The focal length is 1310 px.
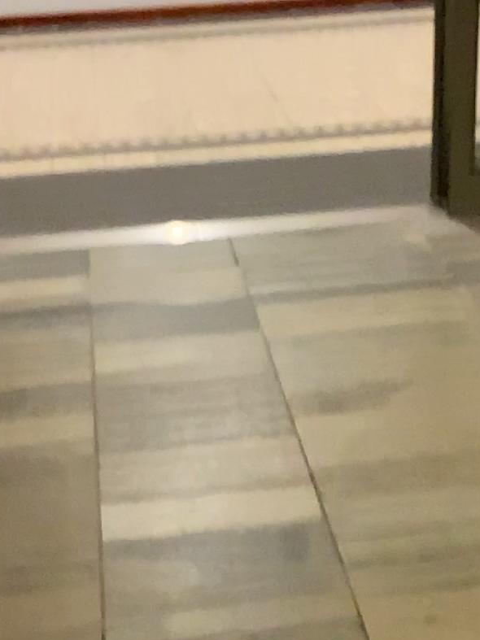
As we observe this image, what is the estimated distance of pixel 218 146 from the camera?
5.00 metres

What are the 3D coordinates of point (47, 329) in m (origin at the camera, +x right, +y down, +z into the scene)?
(-0.53, 0.03, 3.62)

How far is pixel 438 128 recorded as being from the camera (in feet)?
14.4

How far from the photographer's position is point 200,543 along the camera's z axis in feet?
8.44

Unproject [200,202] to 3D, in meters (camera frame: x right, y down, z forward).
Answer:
(-0.14, -0.41, 4.54)

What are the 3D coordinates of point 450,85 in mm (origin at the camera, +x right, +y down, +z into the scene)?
(705, -783, 4403)

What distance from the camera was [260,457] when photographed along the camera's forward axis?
2891mm

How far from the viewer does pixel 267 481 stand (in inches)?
110

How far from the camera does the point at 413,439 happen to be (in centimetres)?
293

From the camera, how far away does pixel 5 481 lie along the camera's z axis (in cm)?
284

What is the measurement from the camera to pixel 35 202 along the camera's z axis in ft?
15.0

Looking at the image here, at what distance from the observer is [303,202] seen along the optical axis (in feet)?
14.8
